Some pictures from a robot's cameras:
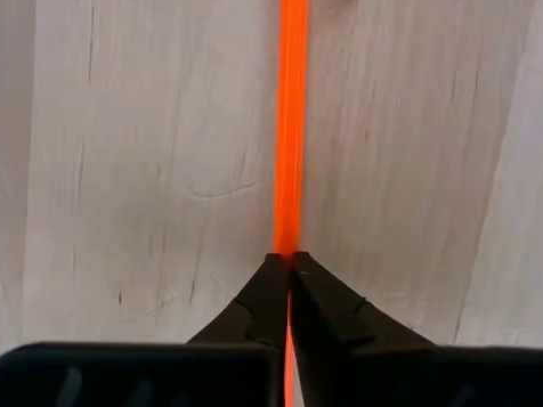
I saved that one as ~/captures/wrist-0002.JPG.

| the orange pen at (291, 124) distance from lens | 10.5 cm |
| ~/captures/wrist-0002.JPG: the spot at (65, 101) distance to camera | 10.8 cm |
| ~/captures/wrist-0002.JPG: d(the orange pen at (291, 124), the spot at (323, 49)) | 2.3 cm |
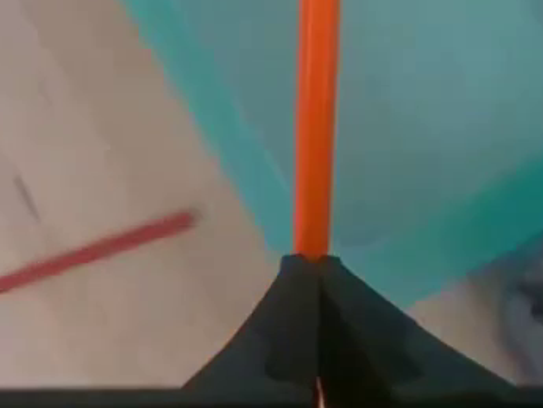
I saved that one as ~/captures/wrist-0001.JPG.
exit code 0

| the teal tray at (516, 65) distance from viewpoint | 21.5 cm |
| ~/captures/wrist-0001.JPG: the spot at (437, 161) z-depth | 22.4 cm |
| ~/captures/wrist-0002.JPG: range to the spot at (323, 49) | 10.4 cm |
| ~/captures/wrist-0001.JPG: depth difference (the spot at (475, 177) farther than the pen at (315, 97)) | 12.5 cm |
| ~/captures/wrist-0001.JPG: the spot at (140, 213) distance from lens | 24.3 cm |
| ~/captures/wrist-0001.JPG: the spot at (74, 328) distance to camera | 25.4 cm |
